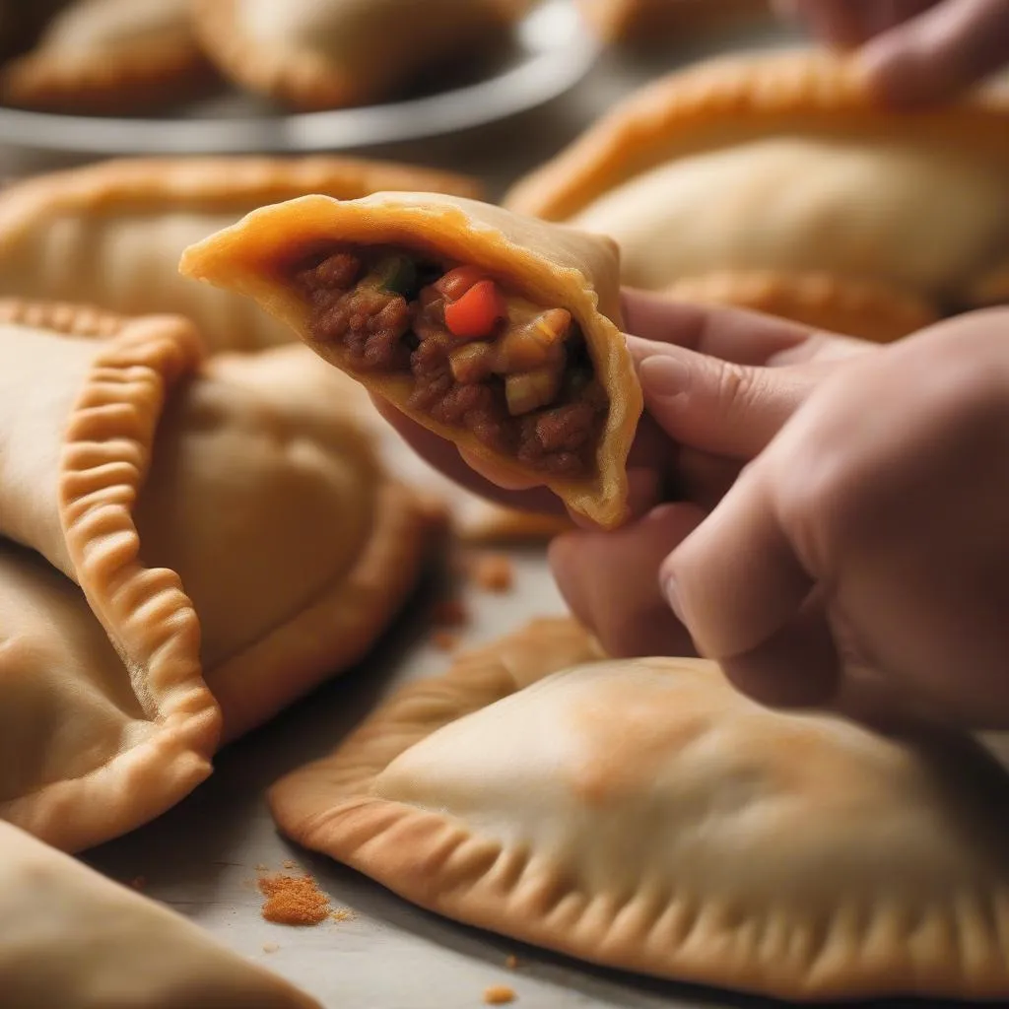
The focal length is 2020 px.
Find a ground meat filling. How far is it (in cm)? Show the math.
Location: (464, 352)
Edges: (301, 264), (600, 431)
Size in pixels = sqrt((600 - 301)^2 + (431 - 264)^2) = 342 px
True size: about 7.0 cm
Depth = focal length * true size / size in pixels = 2020 * 7.0 / 342 = 41.3 cm
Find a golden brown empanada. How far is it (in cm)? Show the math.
Location: (455, 326)
Edges: (249, 217), (633, 423)
Size in pixels = sqrt((633 - 249)^2 + (423 - 217)^2) = 436 px
True size: about 8.8 cm
Depth = focal length * true size / size in pixels = 2020 * 8.8 / 436 = 40.8 cm
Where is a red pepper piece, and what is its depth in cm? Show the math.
Location: (476, 311)
Edges: (451, 332), (500, 292)
Size in pixels = sqrt((500 - 451)^2 + (332 - 292)^2) = 63 px
True size: about 1.3 cm
Depth = focal length * true size / size in pixels = 2020 * 1.3 / 63 = 41.7 cm
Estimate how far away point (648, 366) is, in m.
0.412
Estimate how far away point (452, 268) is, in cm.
41.2
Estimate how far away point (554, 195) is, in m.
0.597
